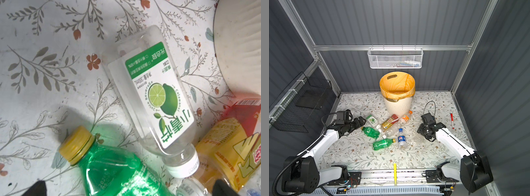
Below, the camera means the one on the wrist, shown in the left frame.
Q: Does the direction the gripper faces take it within 50 mm of the green bottle at 122,194?
A: no
Q: In gripper-forward terms, how far away is the green bottle at 122,194 from the tips?
A: 44 mm
